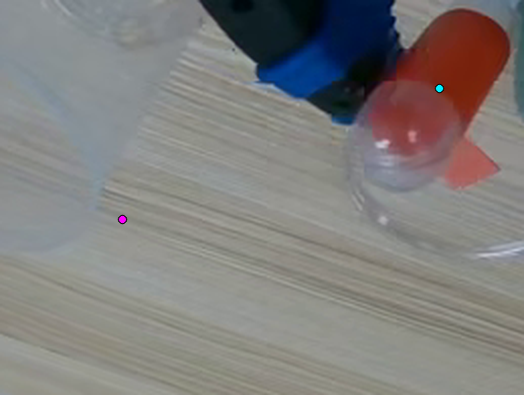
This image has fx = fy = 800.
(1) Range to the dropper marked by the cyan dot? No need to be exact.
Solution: 96mm
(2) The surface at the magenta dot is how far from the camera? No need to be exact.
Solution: 367mm
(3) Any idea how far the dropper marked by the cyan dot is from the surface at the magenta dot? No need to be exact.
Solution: 285mm
